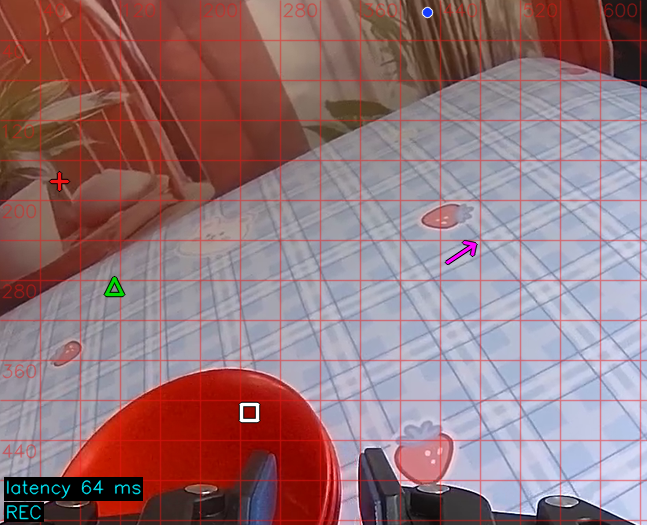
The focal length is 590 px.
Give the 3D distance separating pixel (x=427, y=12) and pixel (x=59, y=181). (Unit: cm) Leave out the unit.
41.5
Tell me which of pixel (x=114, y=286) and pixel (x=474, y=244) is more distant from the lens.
pixel (x=114, y=286)
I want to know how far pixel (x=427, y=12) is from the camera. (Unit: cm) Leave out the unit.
57.1
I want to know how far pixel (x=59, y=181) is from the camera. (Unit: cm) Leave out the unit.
55.9
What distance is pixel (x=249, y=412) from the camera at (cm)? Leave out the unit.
18.2
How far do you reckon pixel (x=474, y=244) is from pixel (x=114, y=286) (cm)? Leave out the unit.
27.6
